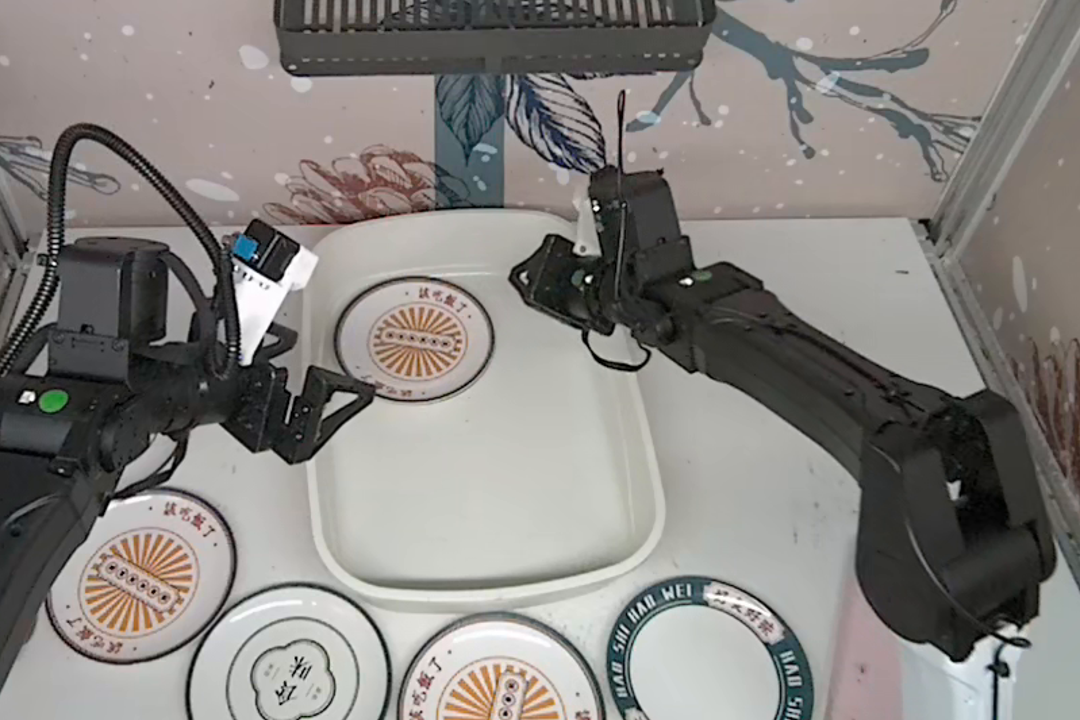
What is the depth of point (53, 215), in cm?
58.1
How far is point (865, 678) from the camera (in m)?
0.851
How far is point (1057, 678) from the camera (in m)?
0.884
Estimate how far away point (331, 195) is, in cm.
123.6
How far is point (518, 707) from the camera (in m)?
0.857
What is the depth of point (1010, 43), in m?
1.066
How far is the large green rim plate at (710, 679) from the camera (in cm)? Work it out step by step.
Real span: about 17.9 cm
Opposite edges: (608, 679), (813, 679)
Apparent span = 813 - 608 = 205 px
Focal length: about 980 px
Depth = focal length * real span / apparent span = 980 * 17.9 / 205 = 85.6 cm
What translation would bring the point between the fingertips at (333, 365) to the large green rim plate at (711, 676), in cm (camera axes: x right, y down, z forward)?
32.5, 28.2, 11.4
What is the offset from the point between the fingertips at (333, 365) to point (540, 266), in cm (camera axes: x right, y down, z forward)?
17.2, -8.2, 10.8
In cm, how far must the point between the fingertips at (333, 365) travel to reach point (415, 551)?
27.1
